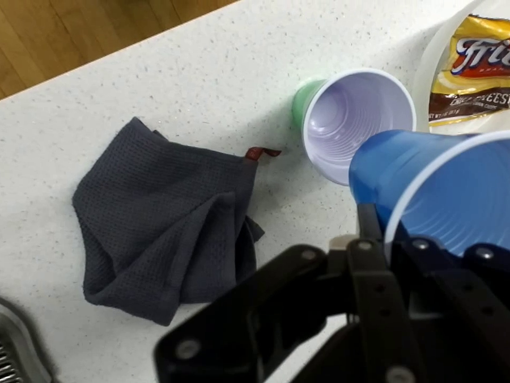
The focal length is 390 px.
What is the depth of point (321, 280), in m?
0.118
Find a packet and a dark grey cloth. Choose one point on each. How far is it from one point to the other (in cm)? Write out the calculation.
Packet: at (494, 49), depth ≈ 37.3 cm
Dark grey cloth: at (161, 197), depth ≈ 38.6 cm
Gap in the image plane ≈ 35.3 cm
Depth gap = 38.6 - 37.3 = 1.3 cm
Straight-line distance = sqrt(gap in the image plane^2 + depth gap^2) = sqrt(35.3^2 + 1.3^2) = 35.3 cm
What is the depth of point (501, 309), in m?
0.089
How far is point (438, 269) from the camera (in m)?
0.110
